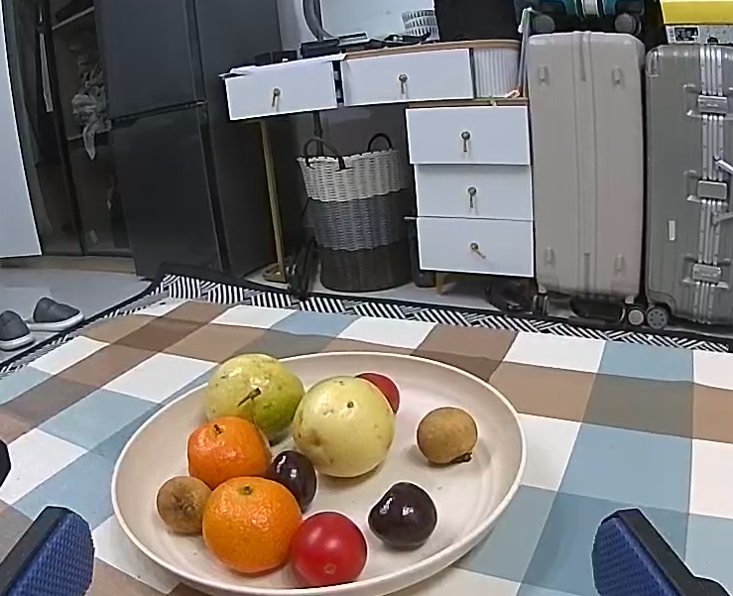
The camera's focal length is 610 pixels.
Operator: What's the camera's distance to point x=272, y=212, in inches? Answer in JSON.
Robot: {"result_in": 101.4}
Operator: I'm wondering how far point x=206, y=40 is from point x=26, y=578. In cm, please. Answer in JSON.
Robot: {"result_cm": 250.0}
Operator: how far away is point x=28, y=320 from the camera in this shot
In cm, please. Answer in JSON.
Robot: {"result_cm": 229.4}
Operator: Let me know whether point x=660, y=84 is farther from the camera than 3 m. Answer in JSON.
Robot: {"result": false}
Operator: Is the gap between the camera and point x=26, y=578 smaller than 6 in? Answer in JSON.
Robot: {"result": true}
